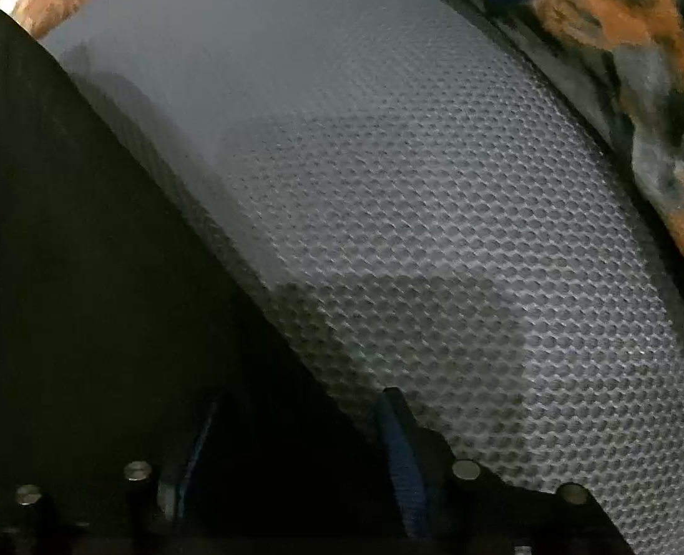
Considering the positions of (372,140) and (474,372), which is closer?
(474,372)

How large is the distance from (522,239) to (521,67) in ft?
0.322

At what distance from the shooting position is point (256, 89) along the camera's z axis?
0.174 m

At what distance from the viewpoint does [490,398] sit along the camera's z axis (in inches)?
4.56

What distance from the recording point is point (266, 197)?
0.152 m

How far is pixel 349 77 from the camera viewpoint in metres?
0.168

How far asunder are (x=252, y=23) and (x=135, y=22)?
0.435 feet

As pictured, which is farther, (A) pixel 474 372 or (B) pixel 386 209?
(B) pixel 386 209

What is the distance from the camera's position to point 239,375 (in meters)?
0.128

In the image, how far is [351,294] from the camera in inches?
5.27

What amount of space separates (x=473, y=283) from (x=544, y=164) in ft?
0.206

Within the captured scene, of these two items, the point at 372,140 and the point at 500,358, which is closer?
the point at 500,358

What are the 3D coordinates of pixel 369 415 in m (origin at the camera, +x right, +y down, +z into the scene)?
(0.010, 0.045, 0.120)

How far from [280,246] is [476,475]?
10.4 centimetres

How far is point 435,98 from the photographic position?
0.513 feet

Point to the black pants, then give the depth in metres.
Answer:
(65, 312), 0.143 metres

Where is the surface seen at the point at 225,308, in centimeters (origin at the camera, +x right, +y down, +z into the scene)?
(-4.3, 1.2, 13.7)

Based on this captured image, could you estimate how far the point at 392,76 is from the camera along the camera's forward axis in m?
0.164
